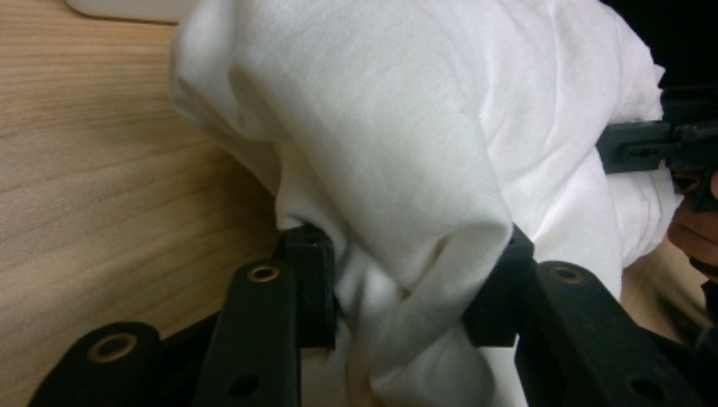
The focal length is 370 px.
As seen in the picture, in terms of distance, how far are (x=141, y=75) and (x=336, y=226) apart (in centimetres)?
8.2

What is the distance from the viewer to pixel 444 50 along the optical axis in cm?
7.5

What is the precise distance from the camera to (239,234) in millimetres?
112

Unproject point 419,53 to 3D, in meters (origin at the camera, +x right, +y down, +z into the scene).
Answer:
(0.012, -0.030, 0.073)

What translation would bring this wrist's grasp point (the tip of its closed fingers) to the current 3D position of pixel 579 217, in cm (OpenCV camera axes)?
(7.0, -0.2, 1.8)

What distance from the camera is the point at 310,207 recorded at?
0.282 ft

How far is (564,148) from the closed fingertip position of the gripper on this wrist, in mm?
62

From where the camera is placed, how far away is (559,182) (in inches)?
4.69

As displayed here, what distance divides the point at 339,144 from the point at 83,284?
0.229 feet

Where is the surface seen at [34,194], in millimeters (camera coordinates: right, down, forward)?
(-78, -2, 88)

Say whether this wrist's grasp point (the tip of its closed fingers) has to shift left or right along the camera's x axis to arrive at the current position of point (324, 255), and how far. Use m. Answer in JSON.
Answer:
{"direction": "left", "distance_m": 0.017}

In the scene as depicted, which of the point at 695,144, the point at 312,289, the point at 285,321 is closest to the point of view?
the point at 285,321

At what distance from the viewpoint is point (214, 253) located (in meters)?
0.105

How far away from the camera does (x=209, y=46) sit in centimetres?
7.6

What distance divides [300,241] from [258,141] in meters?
0.026

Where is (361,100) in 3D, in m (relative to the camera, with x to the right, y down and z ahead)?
(0.000, -0.020, 0.071)

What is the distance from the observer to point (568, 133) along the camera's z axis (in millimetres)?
117

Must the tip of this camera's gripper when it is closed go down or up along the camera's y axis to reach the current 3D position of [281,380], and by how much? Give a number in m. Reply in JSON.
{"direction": "down", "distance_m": 0.017}

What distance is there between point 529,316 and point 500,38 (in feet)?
0.224

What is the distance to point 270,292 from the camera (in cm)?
6.8

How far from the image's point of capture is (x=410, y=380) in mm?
84

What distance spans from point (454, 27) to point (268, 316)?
0.073 meters

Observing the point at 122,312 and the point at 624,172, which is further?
the point at 624,172

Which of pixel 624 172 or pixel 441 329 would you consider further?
pixel 624 172

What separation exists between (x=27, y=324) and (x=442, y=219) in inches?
3.59

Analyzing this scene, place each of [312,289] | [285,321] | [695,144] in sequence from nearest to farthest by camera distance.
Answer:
[285,321] → [312,289] → [695,144]
